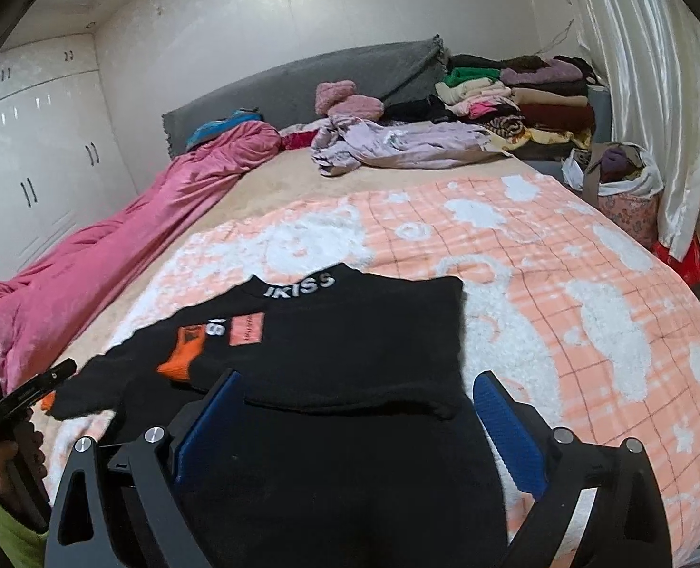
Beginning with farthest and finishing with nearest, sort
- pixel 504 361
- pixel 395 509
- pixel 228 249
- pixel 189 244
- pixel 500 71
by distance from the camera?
pixel 500 71 > pixel 189 244 > pixel 228 249 > pixel 504 361 > pixel 395 509

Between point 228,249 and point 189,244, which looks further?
point 189,244

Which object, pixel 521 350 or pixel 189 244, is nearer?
pixel 521 350

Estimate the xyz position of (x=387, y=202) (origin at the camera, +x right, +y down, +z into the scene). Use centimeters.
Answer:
(7.9, -17.4, 59.9)

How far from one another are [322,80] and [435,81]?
2.507ft

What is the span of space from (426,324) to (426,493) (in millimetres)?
161

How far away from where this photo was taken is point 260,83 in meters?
1.667

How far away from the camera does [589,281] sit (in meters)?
0.278

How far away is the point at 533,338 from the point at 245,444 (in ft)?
0.947

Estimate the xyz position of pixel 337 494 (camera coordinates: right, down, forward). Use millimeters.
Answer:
(-10, 154, 173)

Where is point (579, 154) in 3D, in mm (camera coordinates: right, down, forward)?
(1182, -695, 1054)

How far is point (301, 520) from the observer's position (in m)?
0.158

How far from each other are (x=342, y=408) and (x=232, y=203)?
89.2 centimetres

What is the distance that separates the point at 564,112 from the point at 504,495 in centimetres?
181.1

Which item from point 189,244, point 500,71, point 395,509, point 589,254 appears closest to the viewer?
point 395,509

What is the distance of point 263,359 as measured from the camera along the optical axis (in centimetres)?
29.6

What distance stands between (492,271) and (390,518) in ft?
0.988

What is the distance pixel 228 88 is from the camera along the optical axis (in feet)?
5.573

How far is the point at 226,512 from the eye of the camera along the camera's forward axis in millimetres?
165

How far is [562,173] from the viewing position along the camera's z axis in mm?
1150

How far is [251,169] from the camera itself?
136.3cm

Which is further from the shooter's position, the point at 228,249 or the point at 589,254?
the point at 228,249

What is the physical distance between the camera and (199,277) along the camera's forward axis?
517mm
